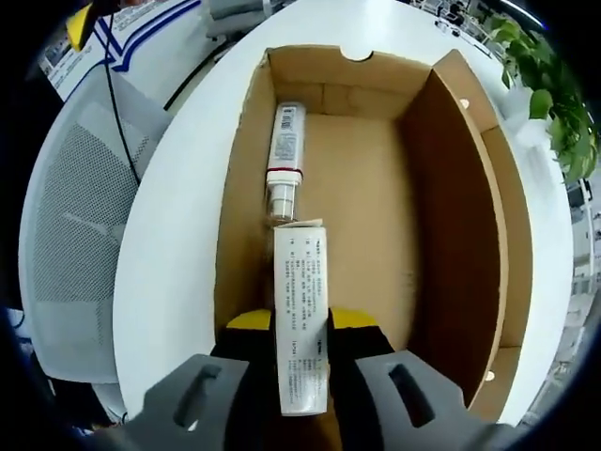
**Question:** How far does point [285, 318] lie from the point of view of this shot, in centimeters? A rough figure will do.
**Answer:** 9 centimeters.

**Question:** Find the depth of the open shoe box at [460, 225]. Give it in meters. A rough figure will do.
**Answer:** 0.11 meters.

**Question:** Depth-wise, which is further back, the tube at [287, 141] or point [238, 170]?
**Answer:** The tube at [287, 141].

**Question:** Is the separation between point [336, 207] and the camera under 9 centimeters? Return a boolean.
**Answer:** False

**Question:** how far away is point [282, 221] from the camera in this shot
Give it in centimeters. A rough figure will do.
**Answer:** 15 centimeters.

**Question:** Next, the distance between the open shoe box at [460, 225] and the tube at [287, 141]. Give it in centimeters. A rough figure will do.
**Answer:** 15 centimeters.

